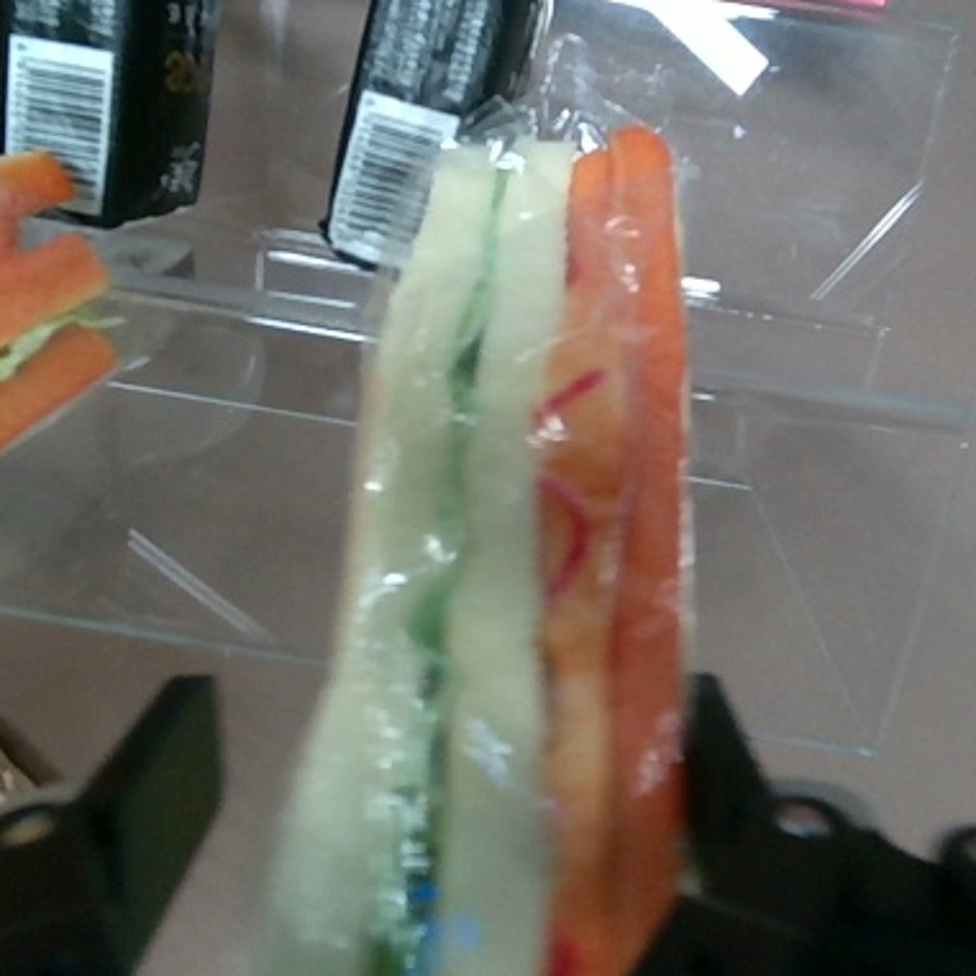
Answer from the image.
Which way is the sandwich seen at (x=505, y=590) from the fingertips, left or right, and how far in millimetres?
9mm to the right, more or less.

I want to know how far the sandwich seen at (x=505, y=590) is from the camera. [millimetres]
About 132mm from the camera.

